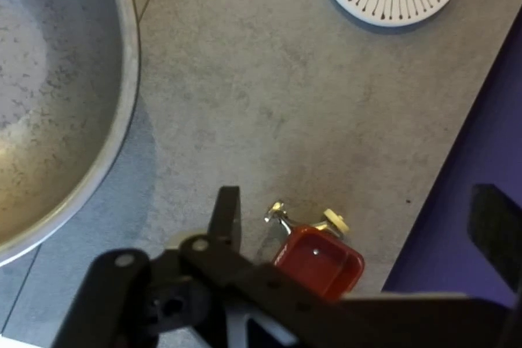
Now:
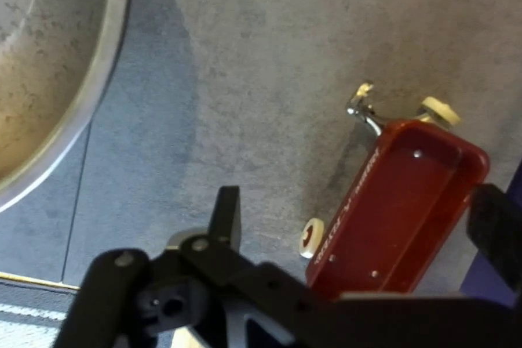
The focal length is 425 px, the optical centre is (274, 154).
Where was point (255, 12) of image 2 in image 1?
[208, 132]
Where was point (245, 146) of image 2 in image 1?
[185, 230]
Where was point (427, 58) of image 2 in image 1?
[330, 180]
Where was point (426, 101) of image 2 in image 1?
[326, 211]
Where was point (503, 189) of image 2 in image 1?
[380, 284]
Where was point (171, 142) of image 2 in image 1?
[125, 221]
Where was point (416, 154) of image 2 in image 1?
[315, 252]
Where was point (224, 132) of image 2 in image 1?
[170, 217]
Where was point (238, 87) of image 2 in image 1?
[186, 184]
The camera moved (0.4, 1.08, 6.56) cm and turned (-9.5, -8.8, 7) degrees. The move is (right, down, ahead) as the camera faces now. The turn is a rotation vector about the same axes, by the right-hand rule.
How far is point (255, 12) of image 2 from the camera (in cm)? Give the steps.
Match in image 1: (208, 132)
Lens distortion: small
Corrected for the turn = (208, 132) rotated by (9.5, 8.8, -7) degrees = (267, 65)
Shift in y = 65 - 12 = 53 px
Pixels from centre = 65 - 154 = -89 px
Depth = (focal length * move down - pixels from centre * move ahead) / shift = (425 * 1.08 - (-89) * 6.56) / 53 = (459 - (-583.84)) / 53 = 1042.84 / 53 = 19.7 cm
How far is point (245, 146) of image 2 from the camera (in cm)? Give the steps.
Match in image 1: (185, 230)
Lens distortion: small
Corrected for the turn = (185, 230) rotated by (9.5, 8.8, -7) degrees = (258, 164)
Shift in y = 164 - 146 = 18 px
Pixels from centre = 164 - 154 = 10 px
Depth = (focal length * move down - pixels from centre * move ahead) / shift = (425 * 1.08 - 10 * 6.56) / 18 = (459 - 65.6) / 18 = 393.4 / 18 = 21.9 cm
